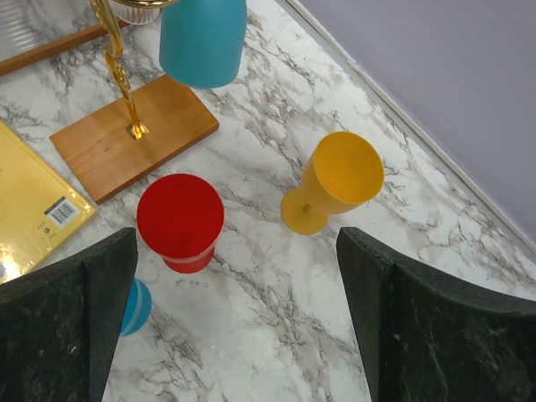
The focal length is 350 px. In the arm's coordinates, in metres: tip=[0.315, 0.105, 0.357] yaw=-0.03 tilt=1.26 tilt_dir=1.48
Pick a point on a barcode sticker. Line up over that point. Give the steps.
Barcode sticker: pixel (61, 211)
Where the gripper would land: (203, 299)
Offset right in the image: about -0.190 m
Offset up in the image: about 0.109 m
Image right, in the arm's axes = (cos(yaw), sin(yaw)) = (cos(-0.03), sin(-0.03)) = (1.000, -0.030)
Image up, in the arm's axes = (-sin(yaw), cos(yaw)) = (0.030, 1.000)
Move = offset right * image right + offset up * image up = -0.190 * (1.000, -0.030) + 0.109 * (0.030, 1.000) = (-0.187, 0.115) m
New position = tip + move = (0.315, 0.105) + (-0.187, 0.115) = (0.128, 0.220) m
Length of the move = sqrt((-0.187)^2 + 0.115^2) = 0.220 m
Already lined up (within 0.02 m)? 0.220 >= 0.02, so no
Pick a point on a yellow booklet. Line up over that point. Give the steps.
Yellow booklet: pixel (24, 210)
Where the gripper would land: (203, 299)
Offset right in the image: about -0.236 m
Offset up in the image: about 0.109 m
Image right, in the arm's axes = (cos(yaw), sin(yaw)) = (cos(-0.03), sin(-0.03)) = (1.000, -0.030)
Image up, in the arm's axes = (-sin(yaw), cos(yaw)) = (0.030, 1.000)
Move = offset right * image right + offset up * image up = -0.236 * (1.000, -0.030) + 0.109 * (0.030, 1.000) = (-0.233, 0.116) m
New position = tip + move = (0.315, 0.105) + (-0.233, 0.116) = (0.082, 0.221) m
Length of the move = sqrt((-0.233)^2 + 0.116^2) = 0.260 m
Already lined up (within 0.02 m)? 0.260 >= 0.02, so no
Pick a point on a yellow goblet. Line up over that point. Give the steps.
Yellow goblet: pixel (343, 173)
Where the gripper would land: (203, 299)
Offset right in the image: about 0.160 m
Offset up in the image: about 0.137 m
Image right, in the arm's axes = (cos(yaw), sin(yaw)) = (cos(-0.03), sin(-0.03)) = (1.000, -0.030)
Image up, in the arm's axes = (-sin(yaw), cos(yaw)) = (0.030, 1.000)
Move = offset right * image right + offset up * image up = 0.160 * (1.000, -0.030) + 0.137 * (0.030, 1.000) = (0.164, 0.132) m
New position = tip + move = (0.315, 0.105) + (0.164, 0.132) = (0.479, 0.237) m
Length of the move = sqrt(0.164^2 + 0.132^2) = 0.211 m
Already lined up (within 0.02 m)? 0.211 >= 0.02, so no
